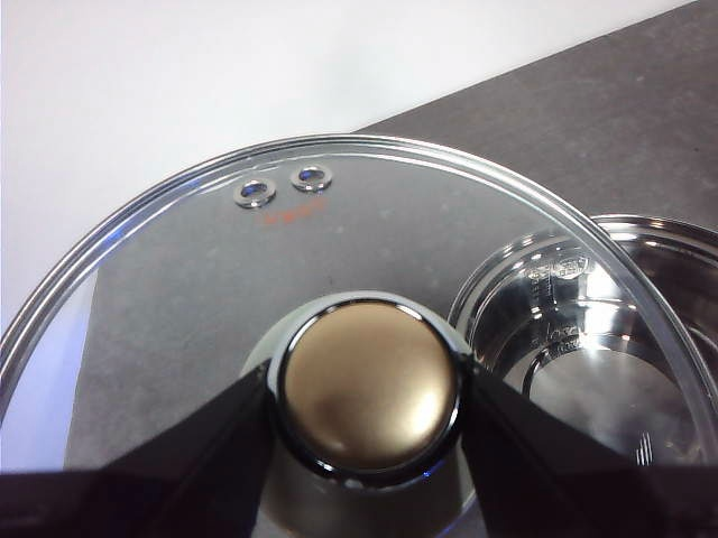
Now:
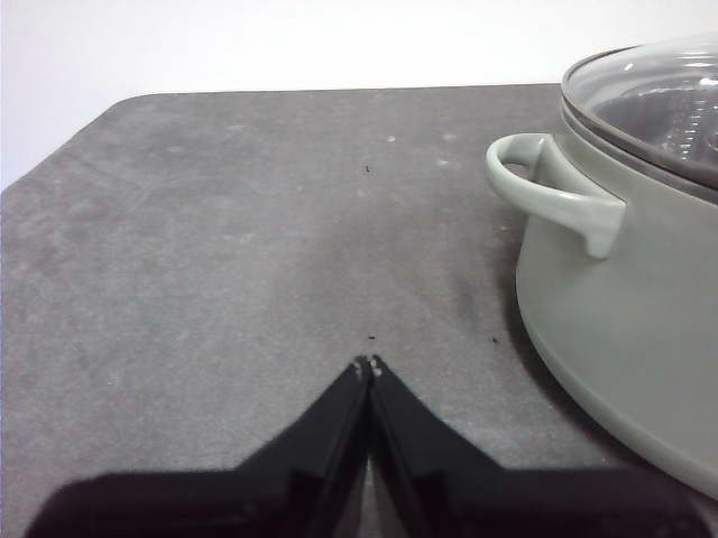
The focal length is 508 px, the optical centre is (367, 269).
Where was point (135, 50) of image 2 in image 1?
[105, 200]
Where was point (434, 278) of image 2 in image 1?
hidden
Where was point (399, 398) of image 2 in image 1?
on the gripper
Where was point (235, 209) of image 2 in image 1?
hidden
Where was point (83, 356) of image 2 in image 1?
out of view
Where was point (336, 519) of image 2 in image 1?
on the gripper
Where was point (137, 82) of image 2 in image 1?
hidden
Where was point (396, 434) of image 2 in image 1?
on the gripper
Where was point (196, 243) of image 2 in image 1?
hidden
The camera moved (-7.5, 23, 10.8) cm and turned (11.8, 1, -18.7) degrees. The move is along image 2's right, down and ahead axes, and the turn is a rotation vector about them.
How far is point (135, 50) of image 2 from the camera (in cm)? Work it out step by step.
Match in image 1: (105, 200)
Lens distortion: small
Corrected for the turn = (105, 200) rotated by (-11.8, -1, 18.7) degrees = (119, 223)
Disparity in y = 223 - 50 = 173 px
Pixels from centre = 223 - 269 = -46 px
Depth = (focal length * move down - pixels from centre * move ahead) / disparity = (508 * 23 - (-46) * 10.8) / 173 = (11684 - (-496.8)) / 173 = 12180.8 / 173 = 70.4 cm
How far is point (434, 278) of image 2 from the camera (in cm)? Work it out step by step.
Match in image 1: hidden, so can't triangulate
Estimated depth ~ 36.0 cm
